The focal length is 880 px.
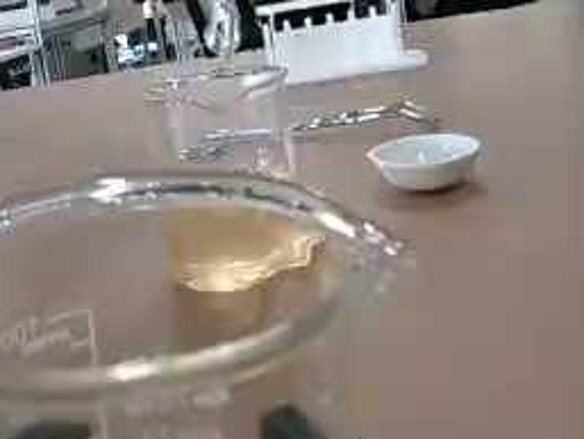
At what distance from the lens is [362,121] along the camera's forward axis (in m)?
0.77

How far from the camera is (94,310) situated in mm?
133

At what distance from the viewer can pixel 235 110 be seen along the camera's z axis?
428 mm

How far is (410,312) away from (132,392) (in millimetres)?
300

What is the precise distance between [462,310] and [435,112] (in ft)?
1.39

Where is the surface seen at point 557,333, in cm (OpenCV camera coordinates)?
(10.0, 4.2, 34.9)

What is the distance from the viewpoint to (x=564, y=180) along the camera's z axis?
0.53 metres

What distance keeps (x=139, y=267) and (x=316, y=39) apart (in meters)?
0.96

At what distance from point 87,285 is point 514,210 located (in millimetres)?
391

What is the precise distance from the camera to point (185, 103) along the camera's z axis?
42.7cm

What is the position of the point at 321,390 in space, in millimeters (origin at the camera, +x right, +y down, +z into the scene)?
(3, 19, 104)

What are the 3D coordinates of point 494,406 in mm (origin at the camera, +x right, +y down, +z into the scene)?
(66, 60, 307)

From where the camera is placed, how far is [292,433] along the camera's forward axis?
102mm

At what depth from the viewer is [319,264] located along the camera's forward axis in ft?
0.40

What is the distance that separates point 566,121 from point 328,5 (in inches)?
18.51

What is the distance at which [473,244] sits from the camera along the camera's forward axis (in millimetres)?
451

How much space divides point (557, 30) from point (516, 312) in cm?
88.9

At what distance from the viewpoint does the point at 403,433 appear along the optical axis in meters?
0.30
